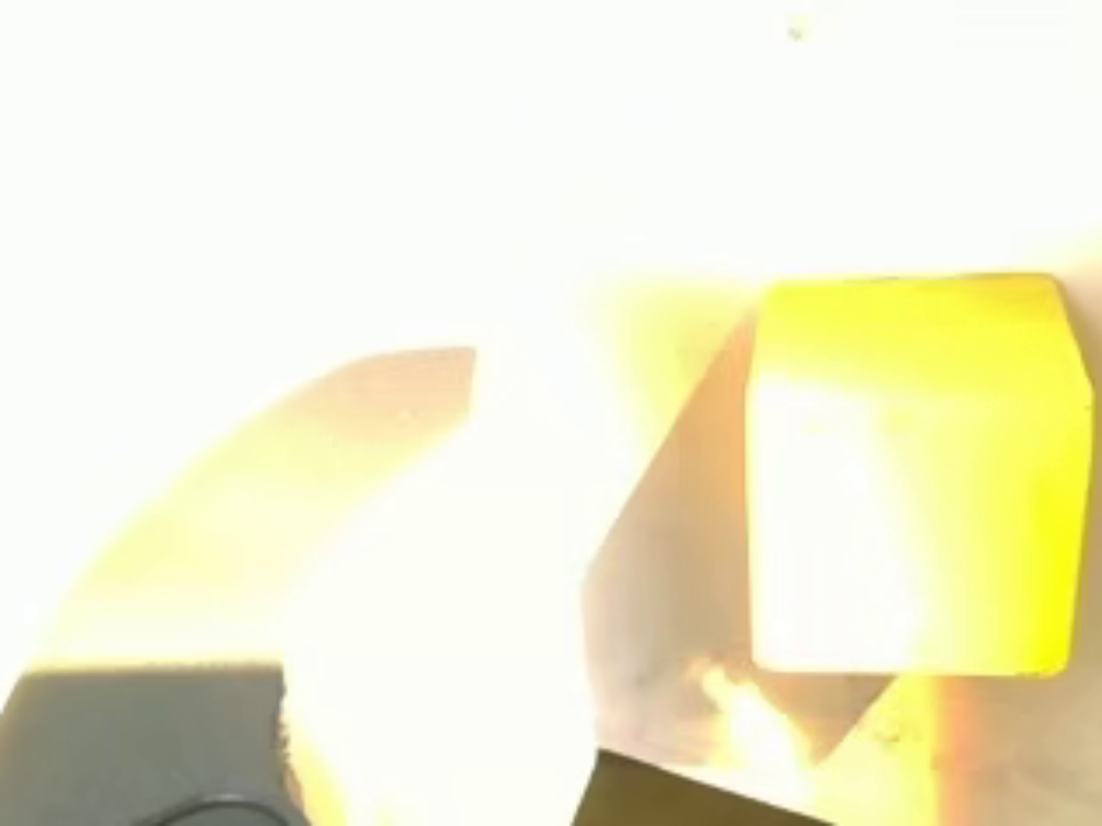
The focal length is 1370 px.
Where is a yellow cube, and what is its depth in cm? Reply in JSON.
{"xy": [914, 404], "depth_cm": 16.1}
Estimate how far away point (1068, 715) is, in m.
0.228
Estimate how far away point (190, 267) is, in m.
0.217
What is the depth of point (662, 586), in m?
0.231
